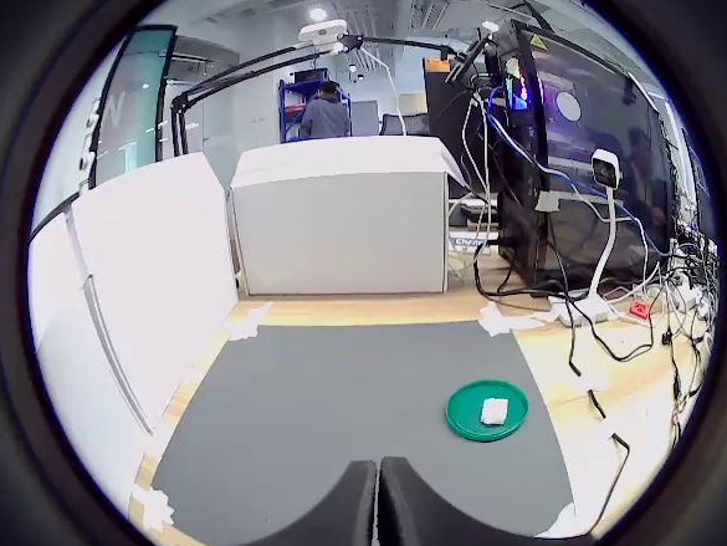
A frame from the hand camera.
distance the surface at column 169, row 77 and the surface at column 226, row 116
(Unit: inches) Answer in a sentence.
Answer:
The straight-line distance between the surface at column 169, row 77 and the surface at column 226, row 116 is 58.7 inches.
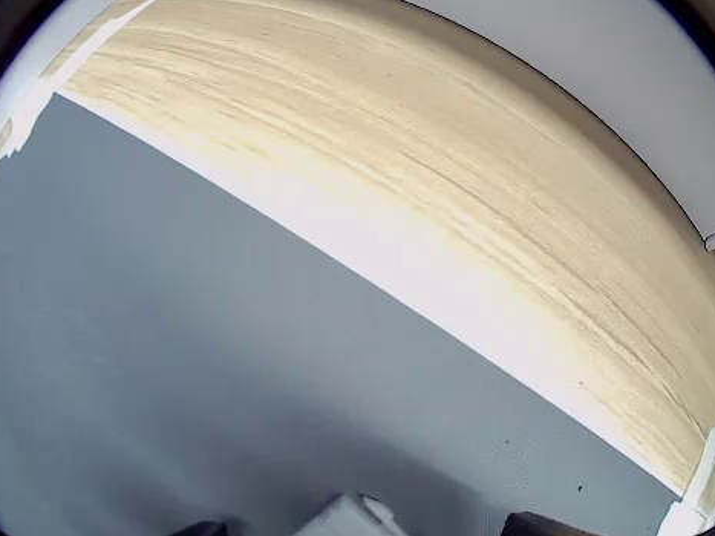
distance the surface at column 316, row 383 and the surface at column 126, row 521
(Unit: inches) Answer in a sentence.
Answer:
The straight-line distance between the surface at column 316, row 383 and the surface at column 126, row 521 is 2.8 inches.
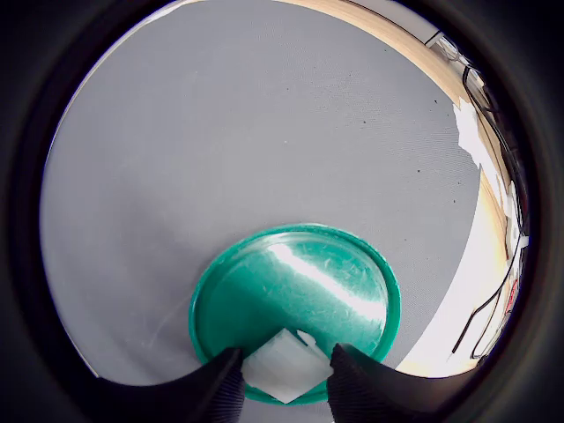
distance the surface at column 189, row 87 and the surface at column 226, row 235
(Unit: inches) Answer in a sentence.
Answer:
The straight-line distance between the surface at column 189, row 87 and the surface at column 226, row 235 is 2.9 inches.
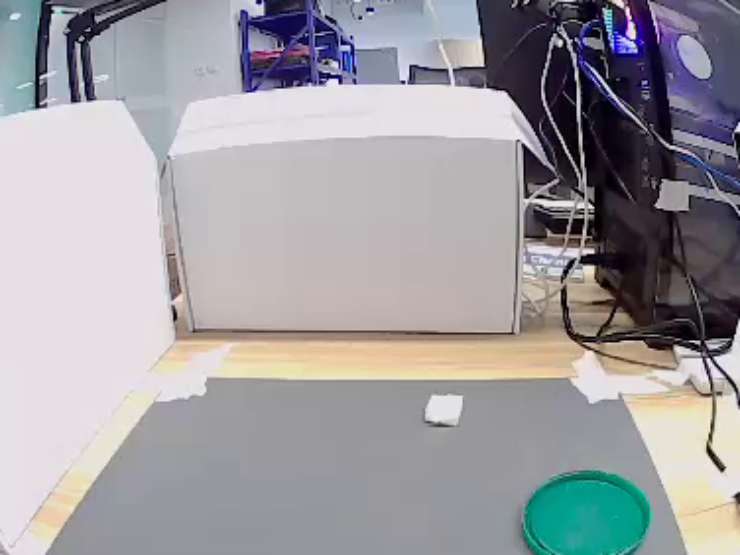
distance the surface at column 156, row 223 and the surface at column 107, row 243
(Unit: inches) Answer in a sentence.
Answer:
The straight-line distance between the surface at column 156, row 223 and the surface at column 107, row 243 is 3.8 inches.
